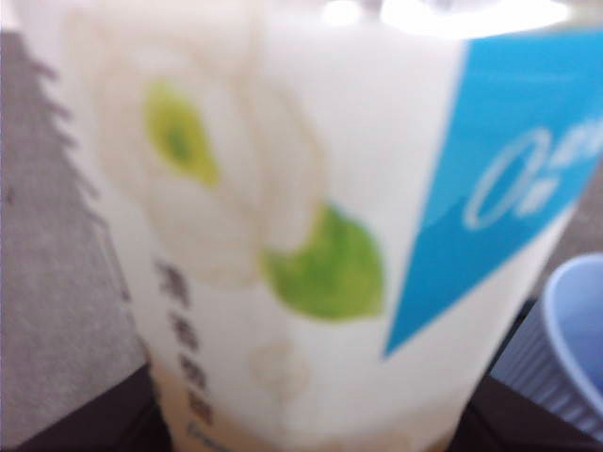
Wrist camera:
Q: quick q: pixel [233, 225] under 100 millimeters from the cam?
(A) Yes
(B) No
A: (A)
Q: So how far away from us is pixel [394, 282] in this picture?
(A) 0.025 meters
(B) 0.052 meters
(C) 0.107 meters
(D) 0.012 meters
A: (B)
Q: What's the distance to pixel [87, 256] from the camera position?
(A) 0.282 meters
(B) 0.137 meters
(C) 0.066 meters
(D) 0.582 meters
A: (A)
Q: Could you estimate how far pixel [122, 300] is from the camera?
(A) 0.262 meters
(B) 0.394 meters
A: (A)
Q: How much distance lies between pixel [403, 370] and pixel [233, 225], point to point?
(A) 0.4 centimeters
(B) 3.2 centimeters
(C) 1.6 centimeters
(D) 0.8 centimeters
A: (B)
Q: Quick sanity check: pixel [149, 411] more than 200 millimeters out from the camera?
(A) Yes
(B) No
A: (B)
